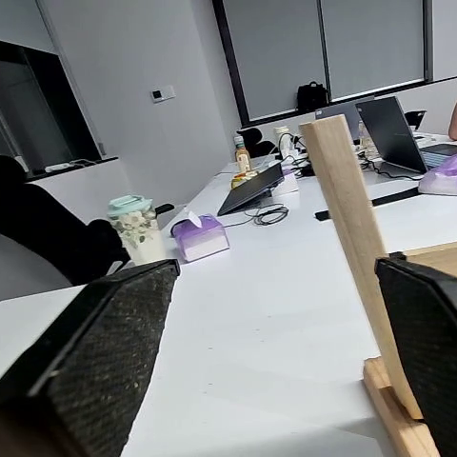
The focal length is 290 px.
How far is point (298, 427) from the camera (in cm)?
24.3
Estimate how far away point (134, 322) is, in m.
0.072
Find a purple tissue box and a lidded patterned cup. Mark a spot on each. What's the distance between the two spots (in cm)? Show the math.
Purple tissue box: at (197, 236), depth ≈ 57.6 cm
Lidded patterned cup: at (137, 228), depth ≈ 53.4 cm
Gap in the image plane ≈ 10.1 cm
Depth gap = 57.6 - 53.4 = 4.2 cm
Total distance = √(gap in the image plane² + depth gap²) = √(10.1² + 4.2²) = 10.9 cm
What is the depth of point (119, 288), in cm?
6.7
